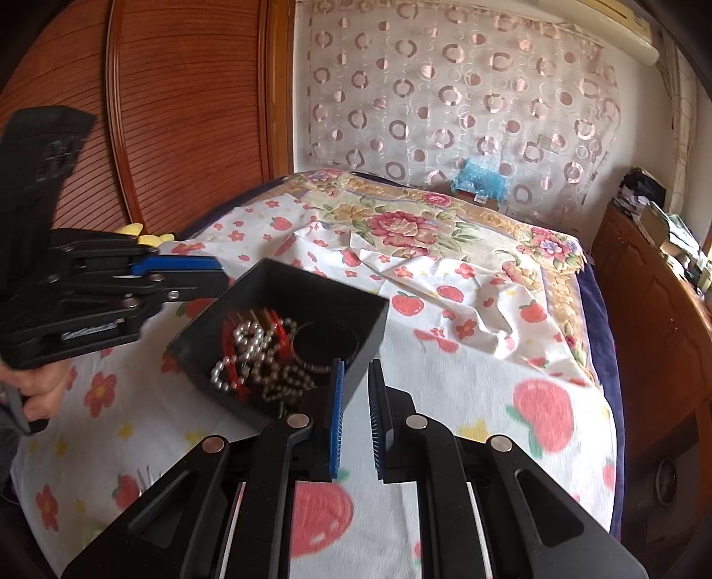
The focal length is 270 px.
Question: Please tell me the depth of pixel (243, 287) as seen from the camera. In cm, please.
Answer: 23.0 centimeters from the camera.

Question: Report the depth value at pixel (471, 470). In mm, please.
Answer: I'd say 63 millimeters.

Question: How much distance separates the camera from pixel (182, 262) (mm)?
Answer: About 144 millimeters from the camera.

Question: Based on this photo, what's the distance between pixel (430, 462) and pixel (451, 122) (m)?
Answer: Around 1.970 meters, point to point.

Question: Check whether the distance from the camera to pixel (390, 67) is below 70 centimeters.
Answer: nope

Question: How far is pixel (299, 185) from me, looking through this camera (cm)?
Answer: 114.5 centimeters or so.

